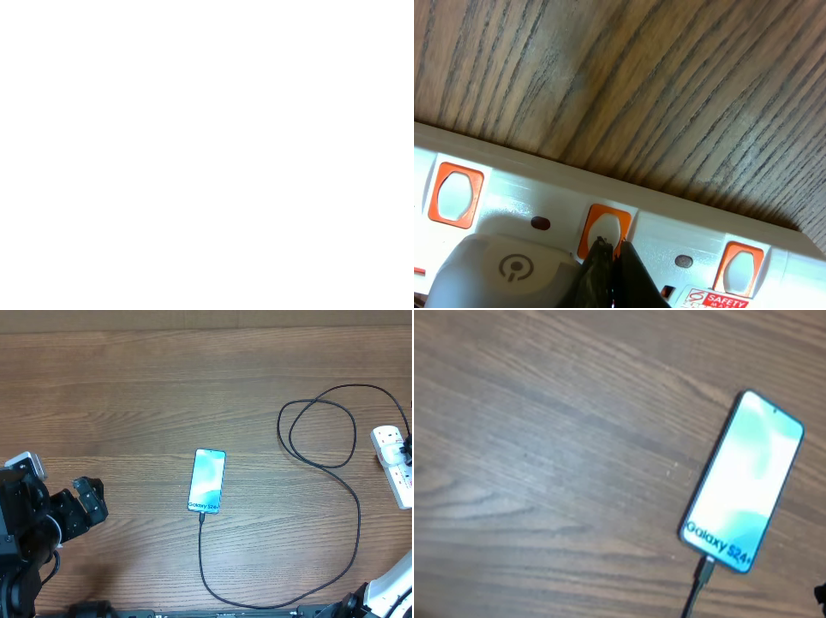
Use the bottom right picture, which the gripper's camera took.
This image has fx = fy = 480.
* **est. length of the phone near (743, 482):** 154 mm
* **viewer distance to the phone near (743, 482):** 433 mm
